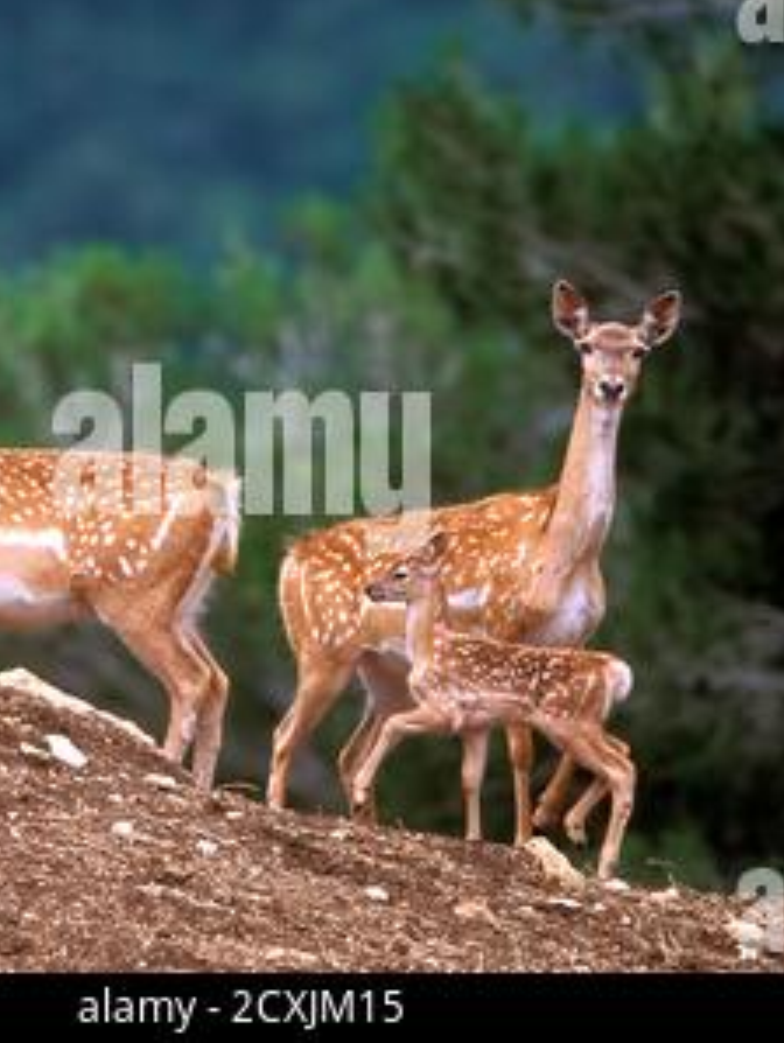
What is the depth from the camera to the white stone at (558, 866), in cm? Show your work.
Edges: (529, 838), (580, 890)
Physical size parallel to the image plane ≈ 20.6 cm
Size in the image = √((580 - 529)² + (890 - 838)²) = 73 px
Focal length ≈ 4800 px
Depth = focal length · physical size / size in the image = 4800 · 20.6 / 73 = 1354.5 cm
